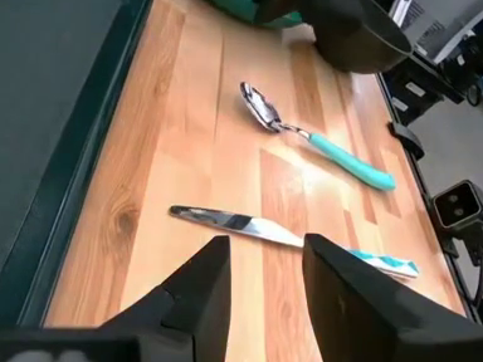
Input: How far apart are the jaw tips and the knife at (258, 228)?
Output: 0.174m
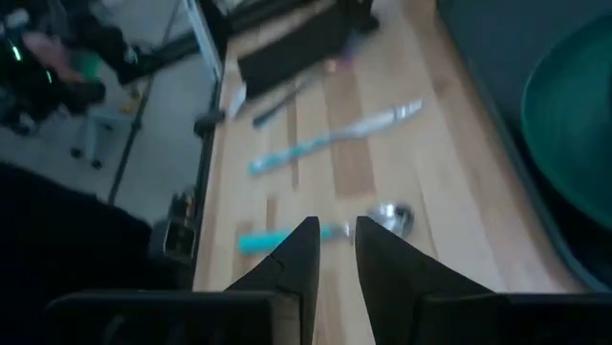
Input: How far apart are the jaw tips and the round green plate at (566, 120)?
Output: 0.291m
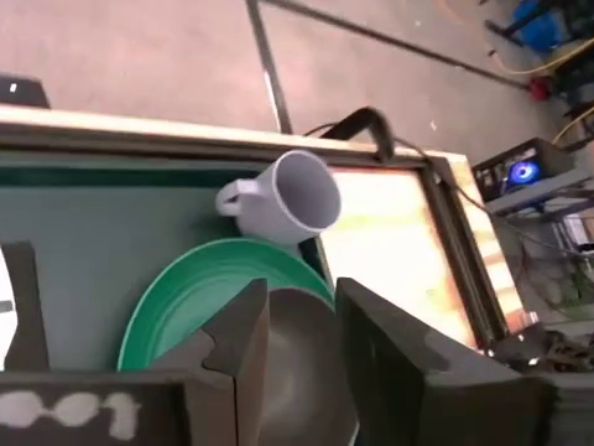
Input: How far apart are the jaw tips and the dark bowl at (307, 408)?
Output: 0.300m
